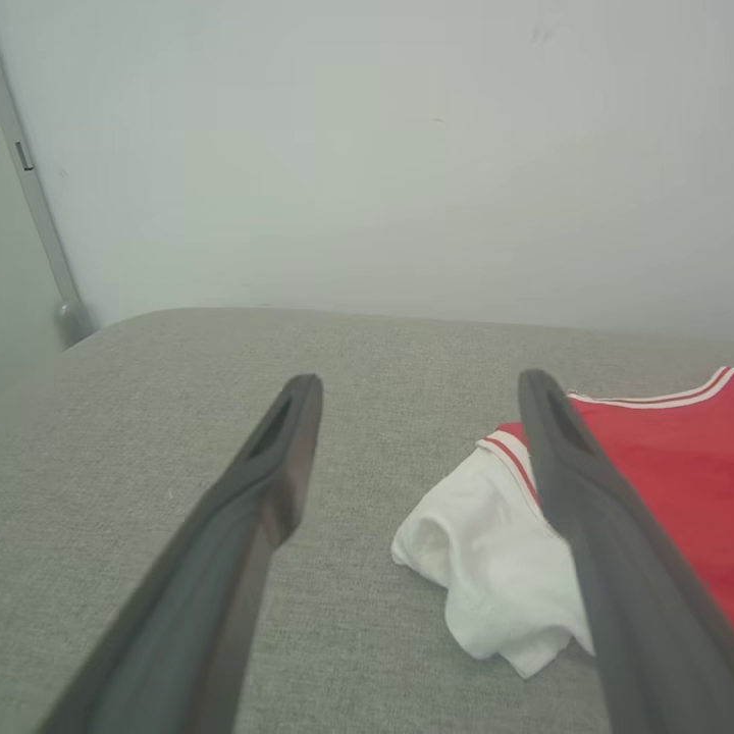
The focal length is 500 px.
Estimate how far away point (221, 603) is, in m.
0.063
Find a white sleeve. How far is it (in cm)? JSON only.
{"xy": [474, 541], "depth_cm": 21.7}
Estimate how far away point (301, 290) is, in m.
0.696
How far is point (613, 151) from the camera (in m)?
0.565
